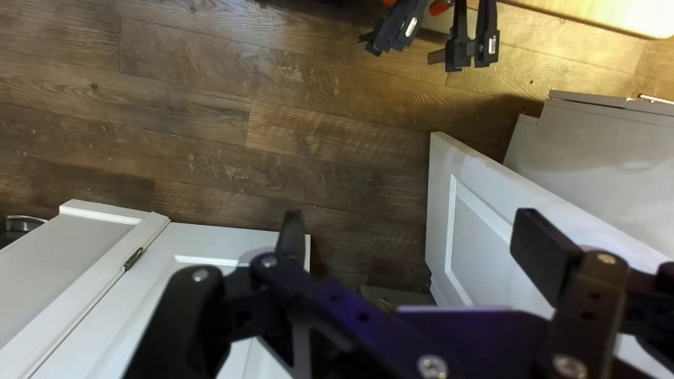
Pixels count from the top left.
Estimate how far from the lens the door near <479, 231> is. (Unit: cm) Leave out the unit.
86.9
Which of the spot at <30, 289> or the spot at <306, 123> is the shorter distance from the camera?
spot at <30, 289>
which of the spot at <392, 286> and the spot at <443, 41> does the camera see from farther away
spot at <392, 286>
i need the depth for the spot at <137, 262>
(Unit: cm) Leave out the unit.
100.0
